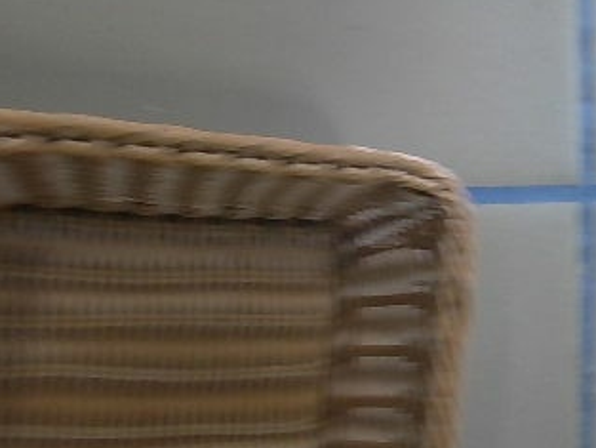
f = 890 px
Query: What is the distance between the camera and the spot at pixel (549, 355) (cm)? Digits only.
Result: 54
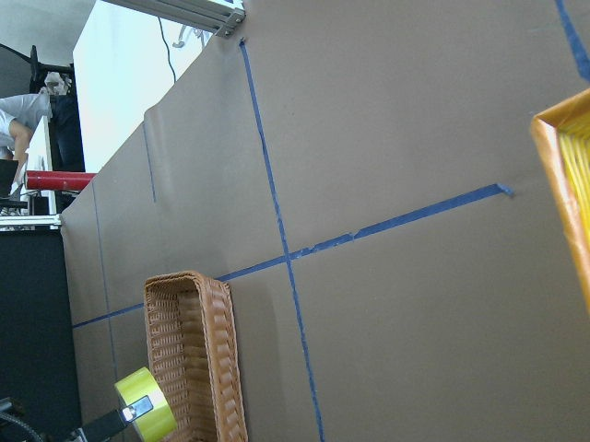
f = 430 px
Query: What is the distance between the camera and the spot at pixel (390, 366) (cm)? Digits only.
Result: 48
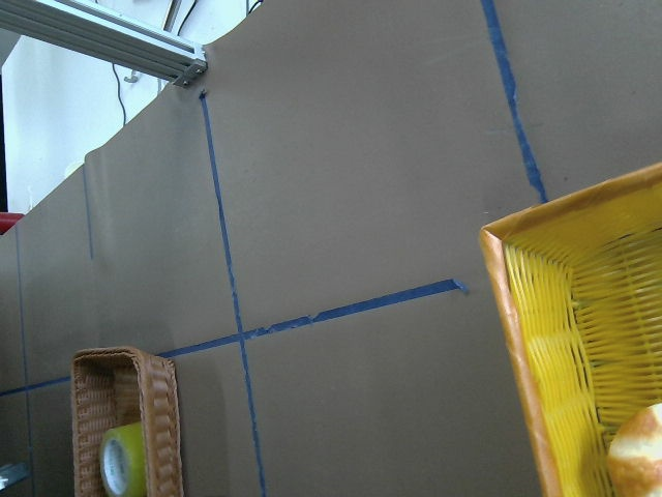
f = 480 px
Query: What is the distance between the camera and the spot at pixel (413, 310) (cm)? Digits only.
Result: 45
